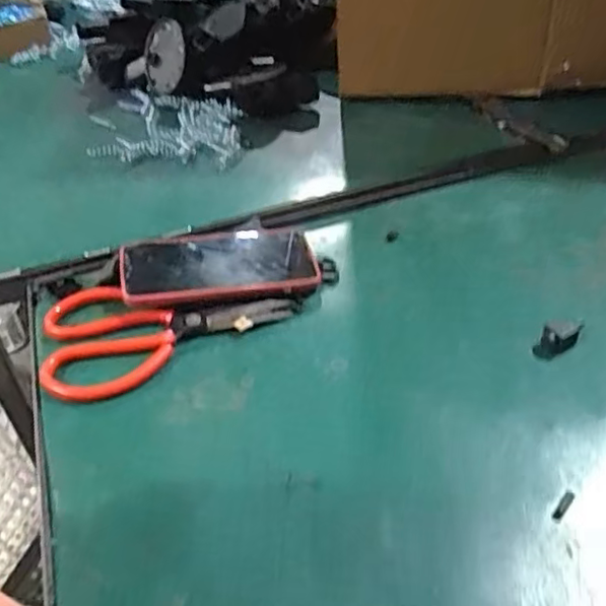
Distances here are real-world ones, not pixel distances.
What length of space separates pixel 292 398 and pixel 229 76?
18.82 inches

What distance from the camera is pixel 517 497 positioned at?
406mm

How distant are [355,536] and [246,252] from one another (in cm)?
26.2

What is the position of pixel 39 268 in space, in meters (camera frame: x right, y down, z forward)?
(-0.238, -0.031, 0.587)

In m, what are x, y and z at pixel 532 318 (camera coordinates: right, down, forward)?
(0.178, 0.012, 0.517)

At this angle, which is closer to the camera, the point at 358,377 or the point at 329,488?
the point at 329,488

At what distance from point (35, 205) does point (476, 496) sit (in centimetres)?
51.9

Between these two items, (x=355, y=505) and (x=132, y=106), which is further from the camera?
(x=132, y=106)

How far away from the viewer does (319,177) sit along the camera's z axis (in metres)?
0.684

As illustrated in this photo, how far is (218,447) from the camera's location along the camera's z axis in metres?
0.444

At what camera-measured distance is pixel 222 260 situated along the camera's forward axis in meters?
0.549

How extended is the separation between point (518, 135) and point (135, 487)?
0.526 metres

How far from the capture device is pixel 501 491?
41.1cm

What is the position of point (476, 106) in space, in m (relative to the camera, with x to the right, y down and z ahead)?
(0.196, -0.222, 0.749)

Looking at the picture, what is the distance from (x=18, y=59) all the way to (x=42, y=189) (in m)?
0.371

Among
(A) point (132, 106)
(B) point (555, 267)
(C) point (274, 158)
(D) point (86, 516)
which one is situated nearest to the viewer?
(D) point (86, 516)

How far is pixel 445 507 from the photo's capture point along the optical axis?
40.6 centimetres

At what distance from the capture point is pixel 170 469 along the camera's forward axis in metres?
0.432

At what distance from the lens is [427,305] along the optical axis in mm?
537

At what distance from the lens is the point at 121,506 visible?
41.3 cm

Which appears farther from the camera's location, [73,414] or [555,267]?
[555,267]

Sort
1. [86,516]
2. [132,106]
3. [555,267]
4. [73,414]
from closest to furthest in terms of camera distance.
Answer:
[86,516] → [73,414] → [555,267] → [132,106]

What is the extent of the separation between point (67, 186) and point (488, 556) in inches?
21.95
